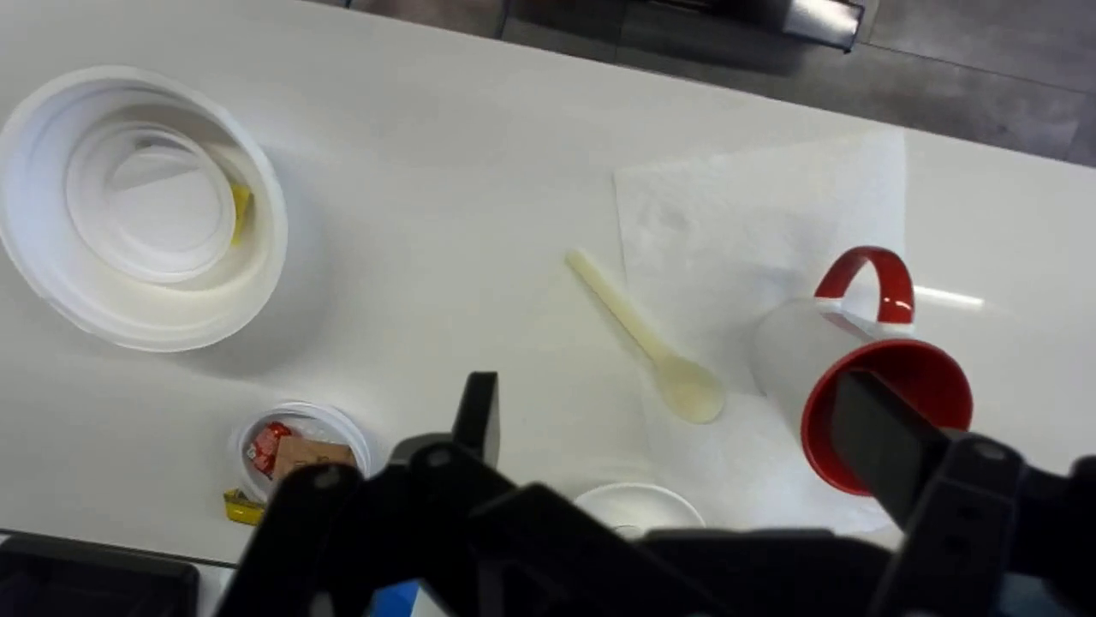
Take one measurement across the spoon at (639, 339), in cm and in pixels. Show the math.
True span ~ 12.8 cm
Opposite edges: (588, 288), (716, 416)
Span in the image = sqrt((716 - 588)**2 + (416 - 288)**2) = 181 px
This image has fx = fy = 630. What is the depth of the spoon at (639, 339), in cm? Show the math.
Distance from the camera = focal length * true span / span in the image = 630 * 12.8 / 181 = 44.6 cm
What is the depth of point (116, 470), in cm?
44.8
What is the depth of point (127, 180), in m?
0.351
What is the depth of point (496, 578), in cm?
9.6
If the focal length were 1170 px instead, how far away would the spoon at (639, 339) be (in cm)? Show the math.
Distance from the camera = focal length * true span / span in the image = 1170 * 12.8 / 181 = 82.7 cm
